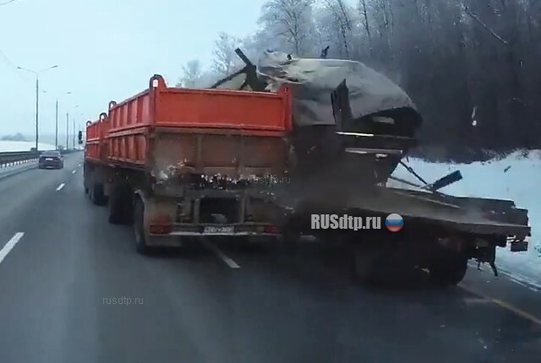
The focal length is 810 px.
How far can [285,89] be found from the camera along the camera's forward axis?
13.4 metres

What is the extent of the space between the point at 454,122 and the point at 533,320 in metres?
27.9

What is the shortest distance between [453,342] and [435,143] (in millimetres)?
28896

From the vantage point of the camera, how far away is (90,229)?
17328 mm

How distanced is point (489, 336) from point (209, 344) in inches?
108

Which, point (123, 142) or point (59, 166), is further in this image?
point (59, 166)

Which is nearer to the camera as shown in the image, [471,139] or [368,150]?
[368,150]

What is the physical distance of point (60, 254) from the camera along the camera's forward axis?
13234 mm

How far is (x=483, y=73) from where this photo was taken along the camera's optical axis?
111 ft

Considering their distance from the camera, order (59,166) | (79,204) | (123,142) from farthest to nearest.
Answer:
(59,166) → (79,204) → (123,142)

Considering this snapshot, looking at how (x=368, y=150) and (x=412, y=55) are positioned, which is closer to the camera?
(x=368, y=150)

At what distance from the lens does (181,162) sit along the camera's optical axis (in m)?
12.7

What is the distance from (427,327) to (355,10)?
1868 inches

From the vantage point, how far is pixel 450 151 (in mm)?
36344

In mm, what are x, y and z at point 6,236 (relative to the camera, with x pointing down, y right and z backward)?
(1057, -5043, -15539)

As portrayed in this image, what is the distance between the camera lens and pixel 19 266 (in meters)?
11.8

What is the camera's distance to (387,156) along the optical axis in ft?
41.9

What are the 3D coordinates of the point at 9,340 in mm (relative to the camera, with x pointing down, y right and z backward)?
(1439, -2355, -7352)

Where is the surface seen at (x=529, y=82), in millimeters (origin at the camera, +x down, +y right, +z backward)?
(-3718, 9698, -30469)

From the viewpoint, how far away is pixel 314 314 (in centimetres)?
877

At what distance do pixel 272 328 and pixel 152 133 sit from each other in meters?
5.39

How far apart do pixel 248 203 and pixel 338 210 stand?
2927 mm

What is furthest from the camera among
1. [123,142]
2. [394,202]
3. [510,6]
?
[510,6]
